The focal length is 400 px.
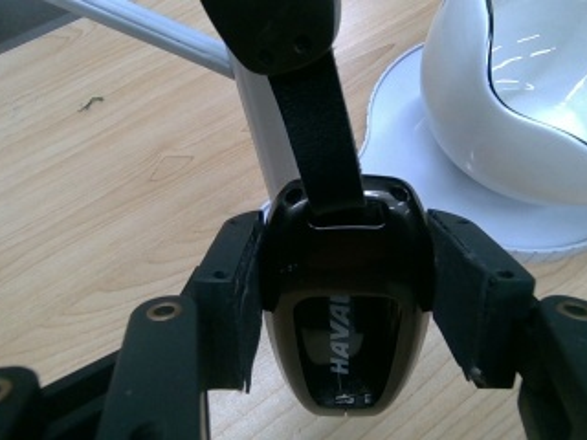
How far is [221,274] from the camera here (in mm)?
74

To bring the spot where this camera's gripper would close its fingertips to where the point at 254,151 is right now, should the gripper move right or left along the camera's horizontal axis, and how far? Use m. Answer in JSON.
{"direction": "left", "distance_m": 0.038}

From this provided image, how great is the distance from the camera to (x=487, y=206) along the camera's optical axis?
220 millimetres

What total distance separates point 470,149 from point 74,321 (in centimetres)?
22.4

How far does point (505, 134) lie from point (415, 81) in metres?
0.117

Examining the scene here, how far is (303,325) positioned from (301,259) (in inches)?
0.69

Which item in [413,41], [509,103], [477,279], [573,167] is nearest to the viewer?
[477,279]

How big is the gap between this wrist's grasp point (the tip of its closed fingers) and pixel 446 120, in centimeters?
10.9

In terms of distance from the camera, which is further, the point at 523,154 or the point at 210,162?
the point at 210,162

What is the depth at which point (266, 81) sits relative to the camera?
94 mm

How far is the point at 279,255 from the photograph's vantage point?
0.289 ft

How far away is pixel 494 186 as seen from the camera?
191 mm

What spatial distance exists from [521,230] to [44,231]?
0.914ft

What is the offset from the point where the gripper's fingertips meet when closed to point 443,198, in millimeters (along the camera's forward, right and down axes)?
(112, 73, -20)

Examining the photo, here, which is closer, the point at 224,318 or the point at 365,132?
the point at 224,318

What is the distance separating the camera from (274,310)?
9.3cm

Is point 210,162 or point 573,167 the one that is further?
point 210,162

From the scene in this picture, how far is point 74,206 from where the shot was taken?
0.830 feet

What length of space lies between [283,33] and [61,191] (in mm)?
244

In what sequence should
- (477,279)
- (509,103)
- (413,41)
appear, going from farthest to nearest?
(413,41), (509,103), (477,279)

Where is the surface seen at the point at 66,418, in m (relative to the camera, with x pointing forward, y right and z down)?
(0.062, -0.035, 0.031)

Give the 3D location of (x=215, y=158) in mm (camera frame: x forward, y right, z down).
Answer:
(260, -50, -40)

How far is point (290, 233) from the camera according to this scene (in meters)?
0.087

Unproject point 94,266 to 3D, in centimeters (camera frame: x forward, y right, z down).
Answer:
(23.3, -11.5, 2.7)

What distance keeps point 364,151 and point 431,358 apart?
0.408 ft

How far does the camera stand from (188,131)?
0.893ft

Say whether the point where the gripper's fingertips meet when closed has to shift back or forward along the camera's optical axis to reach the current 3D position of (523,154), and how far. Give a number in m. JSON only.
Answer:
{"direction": "forward", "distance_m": 0.047}
